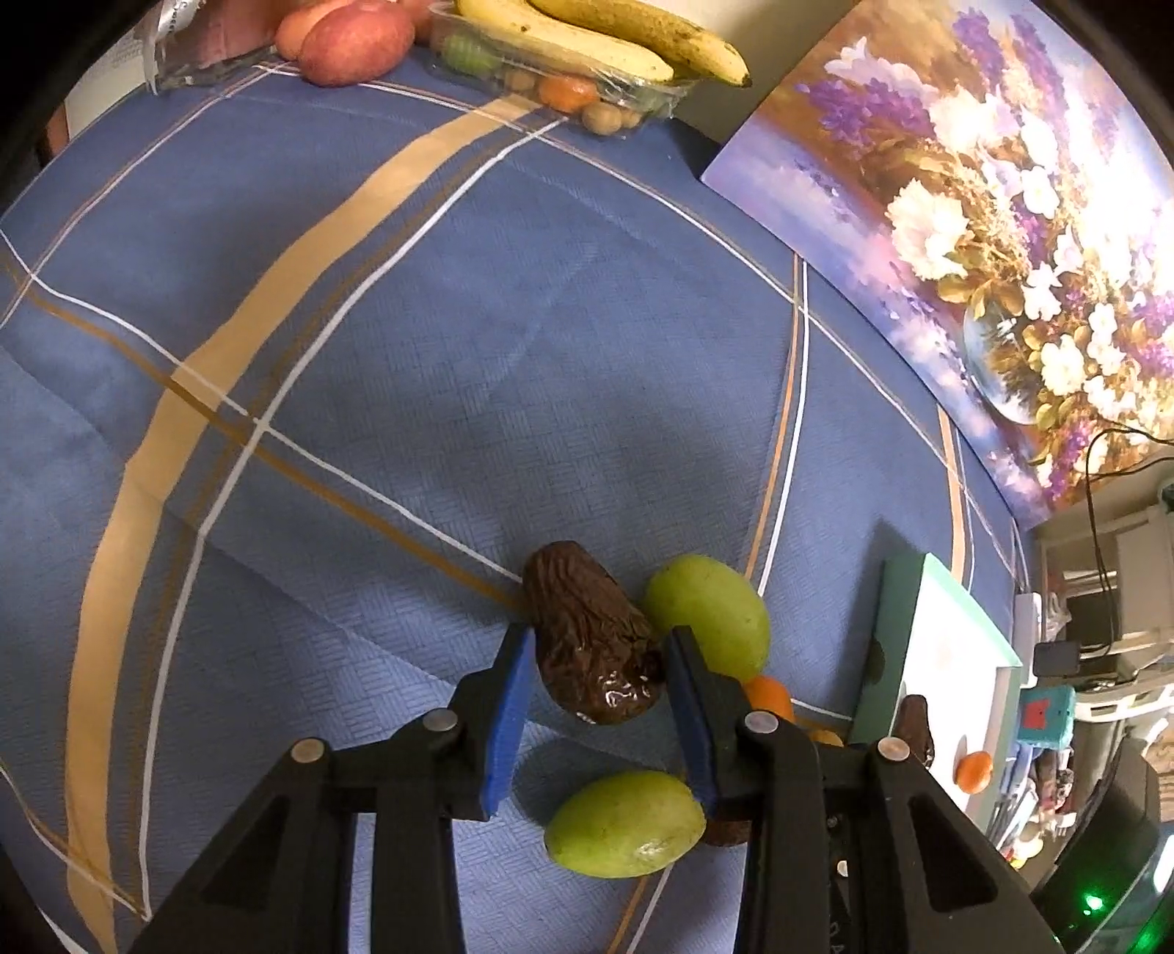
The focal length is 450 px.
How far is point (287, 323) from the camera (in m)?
0.12
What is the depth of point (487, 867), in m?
0.12
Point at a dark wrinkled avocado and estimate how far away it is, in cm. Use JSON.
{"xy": [596, 643], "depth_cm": 11.5}
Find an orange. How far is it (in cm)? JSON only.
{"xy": [768, 693], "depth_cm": 14.5}
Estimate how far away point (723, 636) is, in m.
0.14
